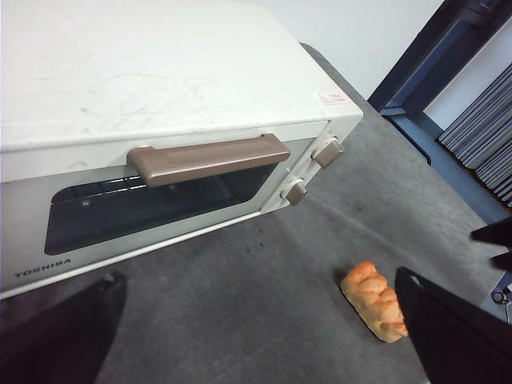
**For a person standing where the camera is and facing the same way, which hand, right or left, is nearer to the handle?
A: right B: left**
B

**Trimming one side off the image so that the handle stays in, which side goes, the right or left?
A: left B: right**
B

